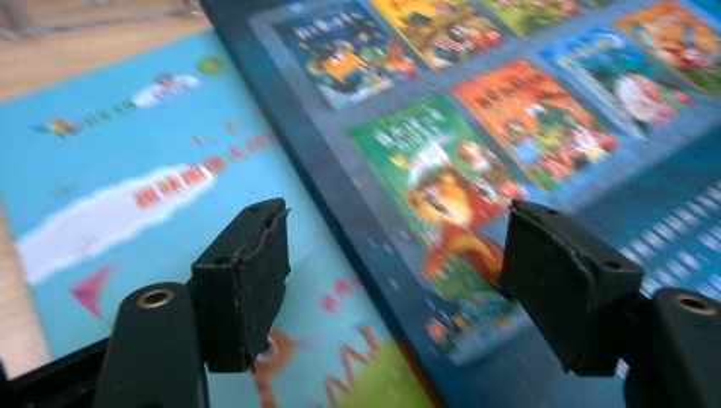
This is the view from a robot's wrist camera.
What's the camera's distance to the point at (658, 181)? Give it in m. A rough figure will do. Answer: Approximately 0.13 m
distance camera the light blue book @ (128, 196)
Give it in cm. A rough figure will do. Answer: Approximately 12 cm
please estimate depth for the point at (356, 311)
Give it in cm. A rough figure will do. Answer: Approximately 11 cm
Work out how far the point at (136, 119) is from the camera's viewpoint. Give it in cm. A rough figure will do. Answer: Approximately 13 cm
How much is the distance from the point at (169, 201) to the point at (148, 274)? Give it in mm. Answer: Approximately 25 mm
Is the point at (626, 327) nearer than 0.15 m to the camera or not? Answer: Yes
